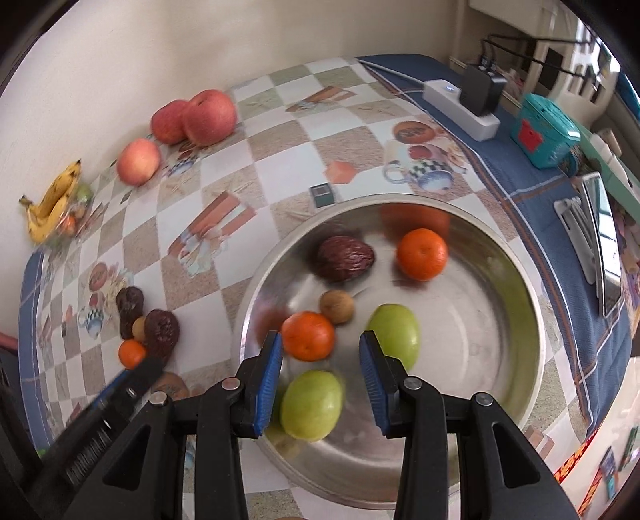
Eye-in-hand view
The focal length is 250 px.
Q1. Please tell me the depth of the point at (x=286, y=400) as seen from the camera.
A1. about 14.3 centimetres

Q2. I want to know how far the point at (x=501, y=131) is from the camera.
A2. about 23.6 centimetres

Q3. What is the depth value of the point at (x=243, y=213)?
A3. about 22.5 centimetres

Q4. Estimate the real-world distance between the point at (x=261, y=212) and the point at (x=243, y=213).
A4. about 1.9 centimetres

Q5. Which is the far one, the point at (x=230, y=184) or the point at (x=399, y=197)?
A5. the point at (x=230, y=184)

